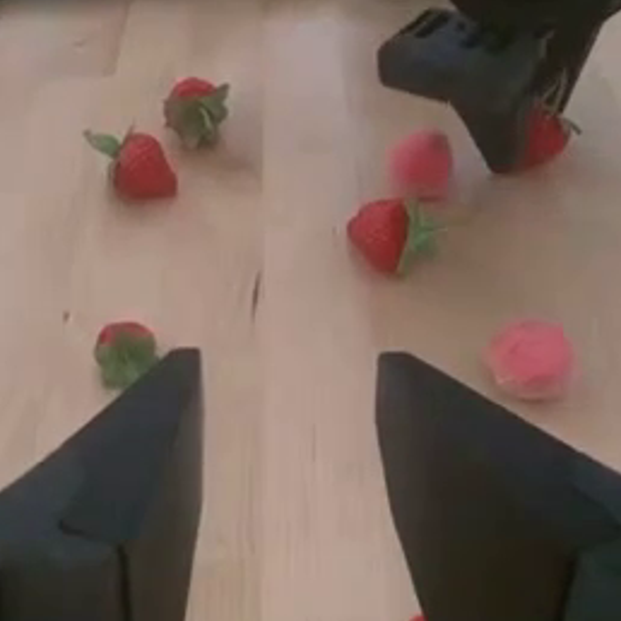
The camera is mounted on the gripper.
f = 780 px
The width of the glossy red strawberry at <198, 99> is 3.4 cm.
